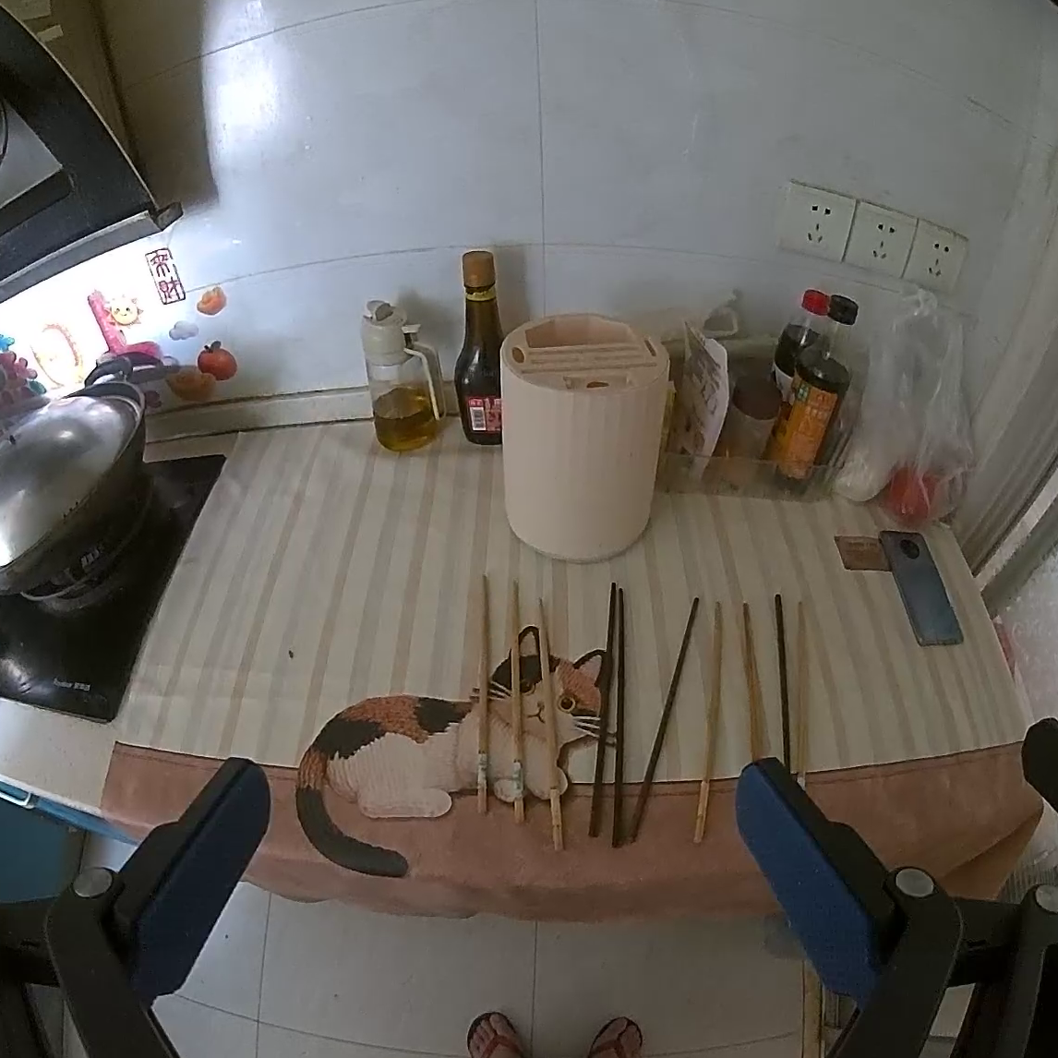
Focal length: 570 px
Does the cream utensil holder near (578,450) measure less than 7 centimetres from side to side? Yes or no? No.
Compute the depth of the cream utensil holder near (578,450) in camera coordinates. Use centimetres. It's about 42.0 centimetres away.
